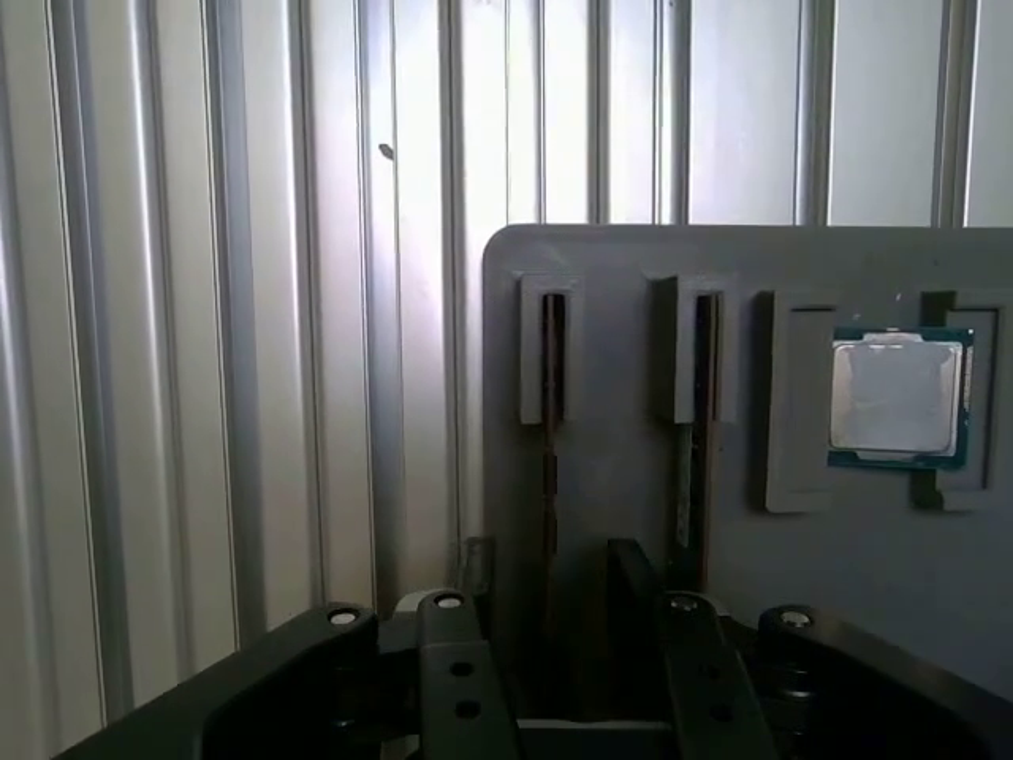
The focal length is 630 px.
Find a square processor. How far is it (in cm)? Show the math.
Pixel: (902, 380)
Opposite edges: (897, 468), (903, 330)
Size in the image = sqrt((903 - 897)**2 + (468 - 330)**2) = 138 px
True size ~ 3.6 cm
Distance = focal length * true size / size in the image = 630 * 3.6 / 138 = 16.4 cm
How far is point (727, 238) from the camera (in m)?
0.165
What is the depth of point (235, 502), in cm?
17.6
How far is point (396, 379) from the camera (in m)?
0.174
